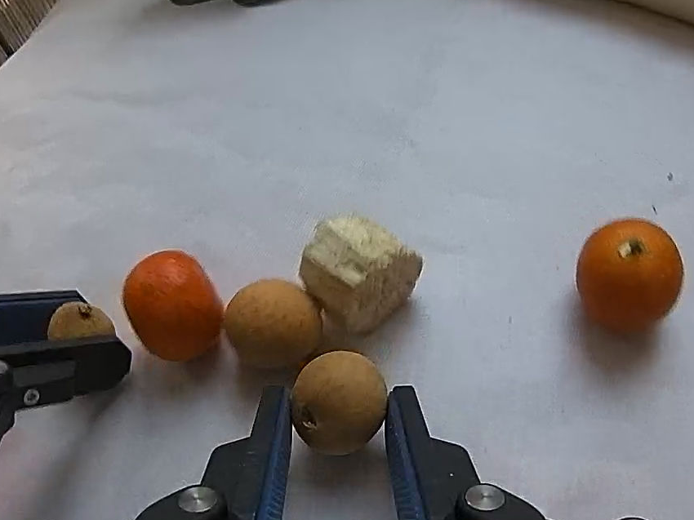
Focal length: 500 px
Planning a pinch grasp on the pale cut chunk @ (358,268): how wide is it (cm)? 3.2 cm
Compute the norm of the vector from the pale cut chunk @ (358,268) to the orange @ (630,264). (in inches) 2.9 in
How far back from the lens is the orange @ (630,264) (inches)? 4.5 in
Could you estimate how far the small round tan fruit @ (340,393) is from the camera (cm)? 11.5 cm
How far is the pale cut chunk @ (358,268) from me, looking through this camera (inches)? 5.2 in
